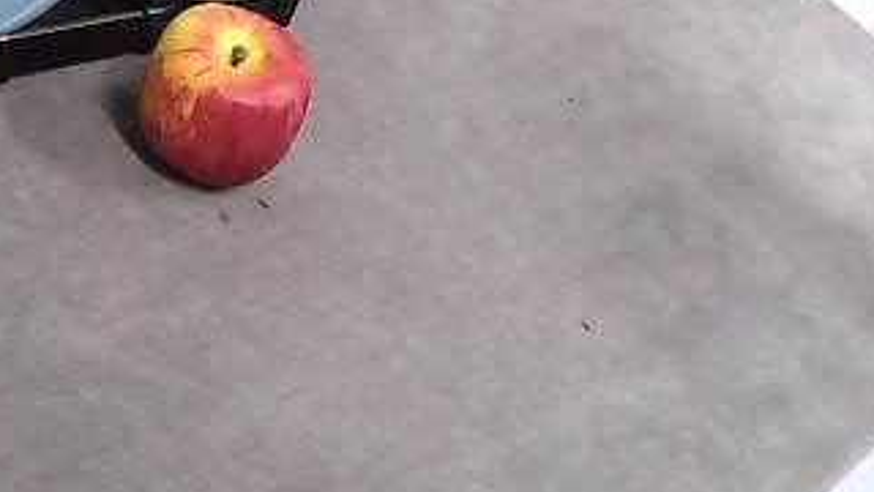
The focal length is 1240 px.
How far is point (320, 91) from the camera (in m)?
0.623
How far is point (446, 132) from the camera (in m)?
0.643
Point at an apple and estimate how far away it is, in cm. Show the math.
Pixel: (230, 77)
Edges: (190, 176), (258, 17)
Size in the image = sqrt((258 - 190)^2 + (176 - 17)^2) = 173 px
Actual size: about 7.2 cm
Depth = focal length * actual size / size in the image = 1240 * 7.2 / 173 = 51.6 cm
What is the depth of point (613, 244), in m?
0.636
